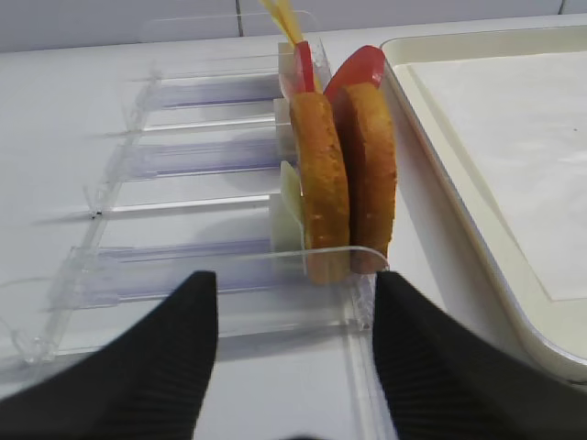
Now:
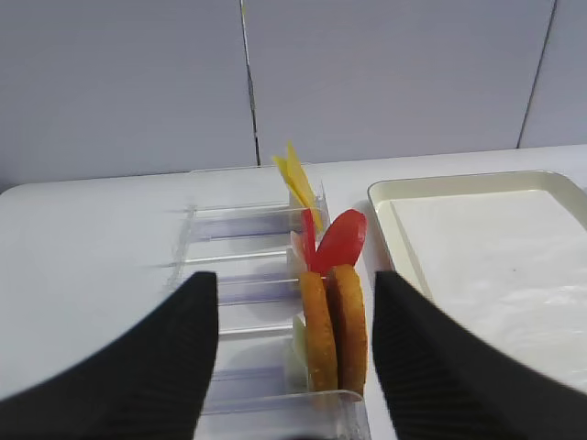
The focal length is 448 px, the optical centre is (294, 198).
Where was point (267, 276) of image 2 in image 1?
[249, 143]
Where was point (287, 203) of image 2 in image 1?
[275, 70]
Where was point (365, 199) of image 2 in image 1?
hidden
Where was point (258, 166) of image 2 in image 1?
[240, 36]
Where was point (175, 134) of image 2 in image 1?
out of view
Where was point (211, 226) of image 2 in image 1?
[179, 94]
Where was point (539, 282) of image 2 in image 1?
out of view
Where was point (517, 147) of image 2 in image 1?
[560, 12]
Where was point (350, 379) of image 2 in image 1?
[369, 231]
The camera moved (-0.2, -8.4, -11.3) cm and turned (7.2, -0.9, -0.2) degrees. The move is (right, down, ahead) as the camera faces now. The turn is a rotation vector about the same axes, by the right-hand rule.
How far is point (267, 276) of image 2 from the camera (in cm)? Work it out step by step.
Same point in image 1: (249, 143)
Lens distortion: small
Corrected for the turn = (249, 143) rotated by (-7.2, 0.9, 0.2) degrees = (257, 199)
Parallax in y = 199 - 276 = -77 px
Pixels from centre = 199 - 198 = 1 px
Depth = (focal length × move down - pixels from centre × move ahead) / parallax = (448 × (-8.4) - 1 × (-11.3)) / (-77) = (-3763.2 - (-11.3)) / (-77) = -3751.9 / (-77) = 48.7 cm
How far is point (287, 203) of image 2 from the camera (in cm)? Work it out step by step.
Same point in image 1: (275, 70)
Lens distortion: small
Corrected for the turn = (275, 70) rotated by (-7.2, 0.9, 0.2) degrees = (283, 129)
Parallax in y = 129 - 203 = -74 px
Pixels from centre = 129 - 198 = -69 px
Depth = (focal length × move down - pixels from centre × move ahead) / parallax = (448 × (-8.4) - (-69) × (-11.3)) / (-74) = (-3763.2 - 779.7) / (-74) = -4542.9 / (-74) = 61.4 cm
